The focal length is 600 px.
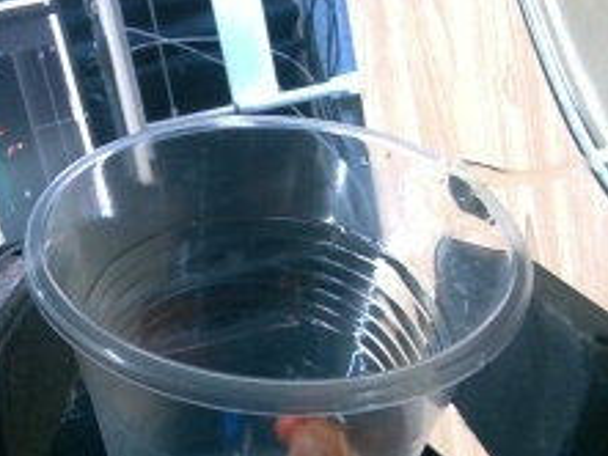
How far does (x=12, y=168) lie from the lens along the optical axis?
1.783 metres

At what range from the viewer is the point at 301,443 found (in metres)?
0.069

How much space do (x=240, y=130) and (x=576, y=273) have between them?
28.1 centimetres

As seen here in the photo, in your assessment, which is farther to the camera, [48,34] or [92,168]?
[48,34]

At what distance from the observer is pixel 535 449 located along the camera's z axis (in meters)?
0.085

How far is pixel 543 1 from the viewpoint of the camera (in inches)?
5.64

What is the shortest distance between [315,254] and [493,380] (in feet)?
0.144

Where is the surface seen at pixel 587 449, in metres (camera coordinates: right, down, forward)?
(0.035, 0.028, 0.079)

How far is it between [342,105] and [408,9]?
5.487 ft

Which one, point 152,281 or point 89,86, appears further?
point 89,86

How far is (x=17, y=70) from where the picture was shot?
1746 mm

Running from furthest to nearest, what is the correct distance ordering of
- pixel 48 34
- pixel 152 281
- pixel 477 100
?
1. pixel 48 34
2. pixel 477 100
3. pixel 152 281

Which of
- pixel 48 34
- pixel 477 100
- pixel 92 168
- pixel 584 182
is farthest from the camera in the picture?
pixel 48 34

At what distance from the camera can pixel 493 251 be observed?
0.093 m

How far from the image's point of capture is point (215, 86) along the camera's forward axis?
2.042 m

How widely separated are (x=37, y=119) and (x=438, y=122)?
165.9 cm

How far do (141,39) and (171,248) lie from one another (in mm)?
2032

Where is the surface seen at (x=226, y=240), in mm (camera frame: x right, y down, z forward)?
(-16, 3, 123)

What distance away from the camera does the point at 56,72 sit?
1.775m

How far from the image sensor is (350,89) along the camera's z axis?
192.2 centimetres

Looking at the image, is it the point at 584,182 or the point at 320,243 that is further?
the point at 584,182

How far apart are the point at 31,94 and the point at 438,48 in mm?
1672

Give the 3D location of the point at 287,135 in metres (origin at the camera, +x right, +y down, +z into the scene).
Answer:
(-0.004, -0.017, 0.114)
